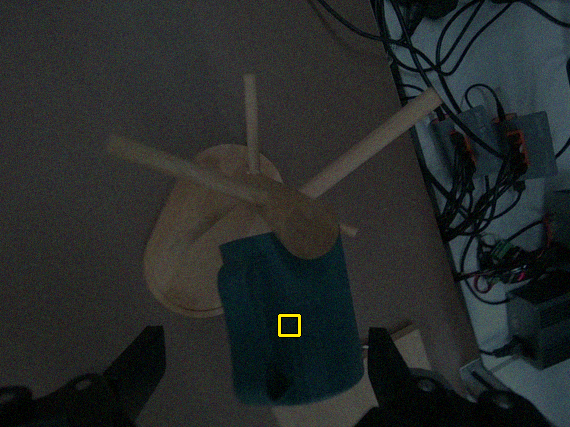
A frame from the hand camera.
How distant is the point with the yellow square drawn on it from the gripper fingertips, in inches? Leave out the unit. 0.9
